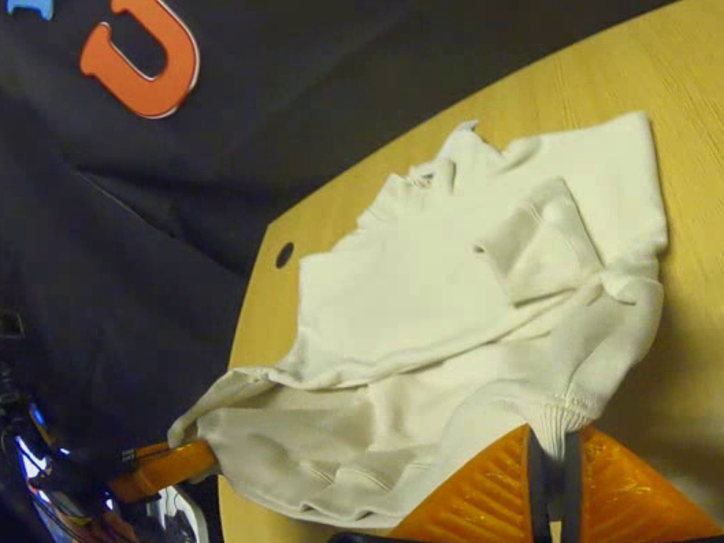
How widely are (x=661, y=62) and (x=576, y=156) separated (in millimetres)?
187

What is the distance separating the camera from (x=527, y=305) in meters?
0.301

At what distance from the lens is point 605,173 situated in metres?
0.319

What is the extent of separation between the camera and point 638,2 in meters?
0.395

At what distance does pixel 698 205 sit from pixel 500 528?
0.975ft

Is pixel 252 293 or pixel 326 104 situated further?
pixel 252 293

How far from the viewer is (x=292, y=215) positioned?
2.984 feet

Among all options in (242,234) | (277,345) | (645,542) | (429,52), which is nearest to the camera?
(645,542)

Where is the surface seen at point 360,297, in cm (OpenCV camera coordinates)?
(-0.2, 3.2, 48.7)

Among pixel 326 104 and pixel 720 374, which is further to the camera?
pixel 326 104

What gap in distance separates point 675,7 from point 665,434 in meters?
0.593

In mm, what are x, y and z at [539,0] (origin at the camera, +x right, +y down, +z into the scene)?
(193, -406, 442)

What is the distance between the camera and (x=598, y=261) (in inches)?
10.91

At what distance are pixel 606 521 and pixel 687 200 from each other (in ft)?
0.957

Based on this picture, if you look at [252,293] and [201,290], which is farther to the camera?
[201,290]

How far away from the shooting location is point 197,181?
926mm

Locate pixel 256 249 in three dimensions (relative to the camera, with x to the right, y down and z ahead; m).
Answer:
(-0.281, -0.058, 1.133)

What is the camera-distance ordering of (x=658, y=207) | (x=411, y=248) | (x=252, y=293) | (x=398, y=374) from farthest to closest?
(x=252, y=293), (x=411, y=248), (x=398, y=374), (x=658, y=207)

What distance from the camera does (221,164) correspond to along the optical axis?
0.867 m

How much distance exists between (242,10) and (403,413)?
0.639 meters

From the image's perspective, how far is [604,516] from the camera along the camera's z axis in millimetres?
78

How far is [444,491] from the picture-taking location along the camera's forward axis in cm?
10.2

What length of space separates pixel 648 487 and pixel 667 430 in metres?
0.162
